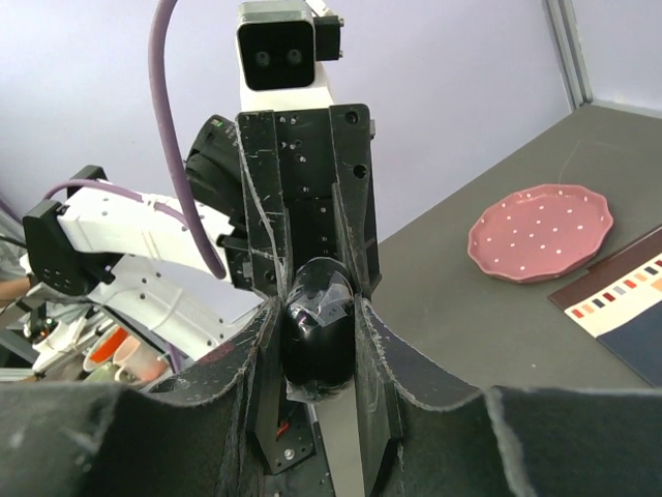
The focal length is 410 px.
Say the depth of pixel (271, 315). 122 mm
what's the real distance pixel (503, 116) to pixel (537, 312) 464 mm
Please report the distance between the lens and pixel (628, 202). 562 mm
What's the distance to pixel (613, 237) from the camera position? 535 mm
